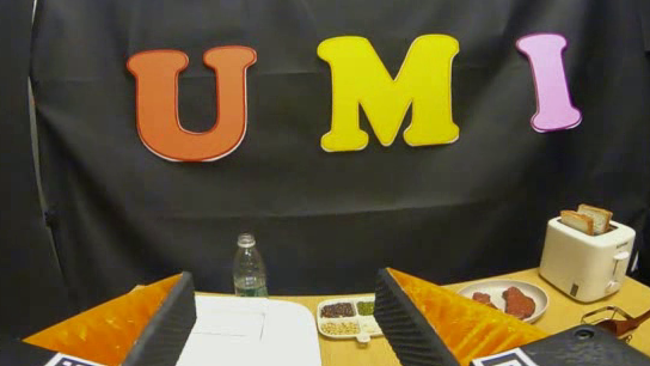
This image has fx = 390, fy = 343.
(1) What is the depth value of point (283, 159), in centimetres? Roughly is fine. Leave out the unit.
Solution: 84
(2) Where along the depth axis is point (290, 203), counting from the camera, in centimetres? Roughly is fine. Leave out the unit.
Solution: 86
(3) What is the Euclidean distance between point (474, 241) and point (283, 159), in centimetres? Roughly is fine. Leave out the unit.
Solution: 53
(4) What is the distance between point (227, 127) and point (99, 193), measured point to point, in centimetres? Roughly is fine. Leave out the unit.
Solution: 36
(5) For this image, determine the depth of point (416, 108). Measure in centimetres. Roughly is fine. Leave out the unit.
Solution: 85
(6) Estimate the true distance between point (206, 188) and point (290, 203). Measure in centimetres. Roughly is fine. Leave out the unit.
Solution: 19
